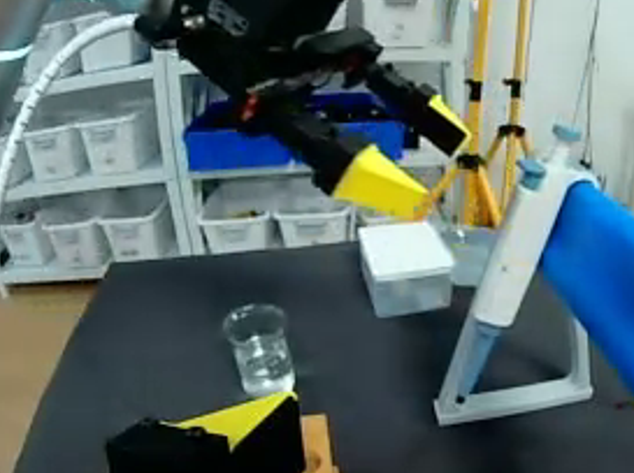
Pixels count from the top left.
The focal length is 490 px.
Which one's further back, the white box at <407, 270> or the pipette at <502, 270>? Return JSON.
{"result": "white box"}

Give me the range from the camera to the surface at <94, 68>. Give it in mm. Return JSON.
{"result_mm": 1788}

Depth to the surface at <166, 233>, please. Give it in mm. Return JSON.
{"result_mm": 2149}

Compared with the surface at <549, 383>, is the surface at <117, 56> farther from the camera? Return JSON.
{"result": true}

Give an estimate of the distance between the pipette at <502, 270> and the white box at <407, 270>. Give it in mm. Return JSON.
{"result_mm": 283}

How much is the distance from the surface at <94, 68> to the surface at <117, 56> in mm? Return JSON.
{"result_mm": 119}

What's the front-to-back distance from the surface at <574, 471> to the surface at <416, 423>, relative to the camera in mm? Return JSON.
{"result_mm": 94}

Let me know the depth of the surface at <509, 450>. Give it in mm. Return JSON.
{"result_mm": 397}

